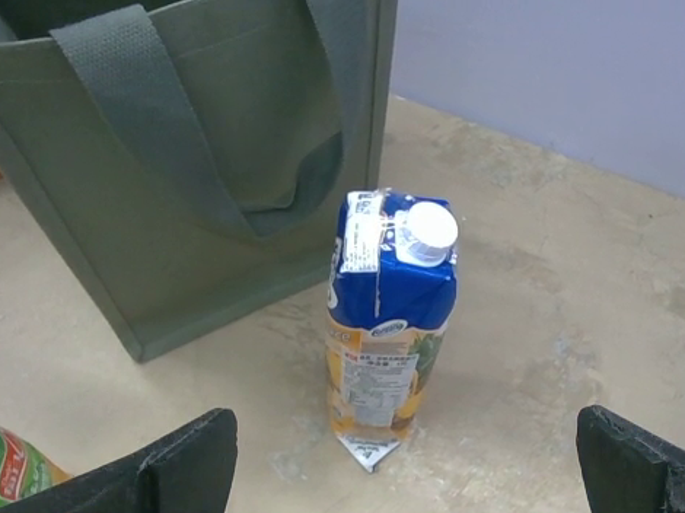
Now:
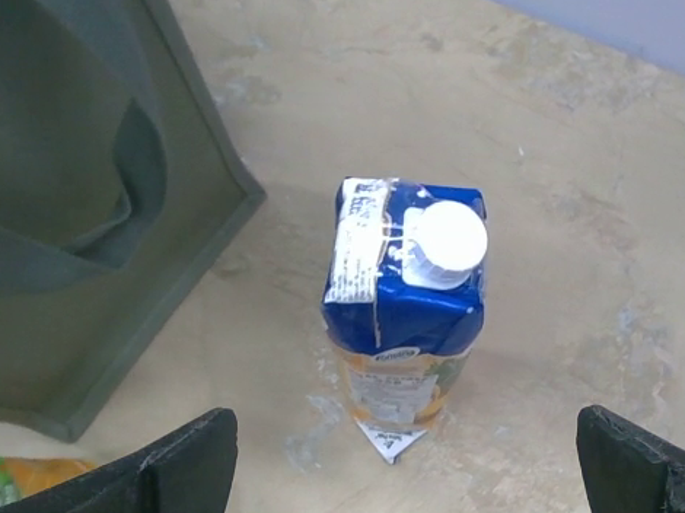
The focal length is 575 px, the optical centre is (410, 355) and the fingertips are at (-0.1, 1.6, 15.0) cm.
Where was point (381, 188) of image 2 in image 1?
[378, 195]
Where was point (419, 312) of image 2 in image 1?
[409, 283]
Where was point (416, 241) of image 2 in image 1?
[406, 228]
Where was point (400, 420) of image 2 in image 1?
[380, 422]
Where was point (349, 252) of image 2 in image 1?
[357, 236]
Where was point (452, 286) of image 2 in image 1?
[433, 264]
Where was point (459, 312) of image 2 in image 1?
[440, 280]
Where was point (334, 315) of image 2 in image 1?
[345, 286]
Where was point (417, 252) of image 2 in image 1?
[407, 236]
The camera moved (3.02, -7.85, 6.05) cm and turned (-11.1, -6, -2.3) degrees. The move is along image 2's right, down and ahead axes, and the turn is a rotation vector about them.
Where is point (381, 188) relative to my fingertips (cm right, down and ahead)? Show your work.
Same point in image 1: (378, 195)
Lens distortion: small
Without the rotation = (378, 195) rotated by (11.1, 6, 2.3) degrees = (448, 66)
Disparity in y = 66 - 188 = -122 px
Pixels from centre = 66 - 355 = -289 px
Depth = (focal length · move down - pixels from centre · move ahead) / disparity = (575 · (-7.85) - (-289) · 6.05) / (-122) = (-4513.75 - (-1748.45)) / (-122) = -2765.3 / (-122) = 22.7 cm
Right of the camera = (x - centre x) · depth / focal length = (381 - 410) · 22.7 / 575 = -1.1 cm
Down from the camera = (y - centre y) · depth / focal length = (188 - 355) · 22.7 / 575 = -6.6 cm
Offset = (right, down, depth) - fingertips = (-1.1, -6.6, 22.7) - (-0.1, 1.6, 15.0) = (-1.0, -8.2, 7.7) cm
Would closing now pinch that exact spot? no
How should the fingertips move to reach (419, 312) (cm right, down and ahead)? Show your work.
Same point in image 1: (409, 283)
Lens distortion: small
Without the rotation = (409, 283) rotated by (11.1, 6, 2.3) degrees = (476, 166)
Disparity in y = 166 - 312 = -146 px
Pixels from centre = 166 - 355 = -189 px
Depth = (focal length · move down - pixels from centre · move ahead) / disparity = (575 · (-7.85) - (-189) · 6.05) / (-146) = (-4513.75 - (-1143.45)) / (-146) = -3370.3 / (-146) = 23.1 cm
Right of the camera = (x - centre x) · depth / focal length = (419 - 410) · 23.1 / 575 = 0.4 cm
Down from the camera = (y - centre y) · depth / focal length = (312 - 355) · 23.1 / 575 = -1.7 cm
Offset = (right, down, depth) - fingertips = (0.4, -1.7, 23.1) - (-0.1, 1.6, 15.0) = (0.5, -3.3, 8.1) cm
Would closing now pinch that exact spot? no
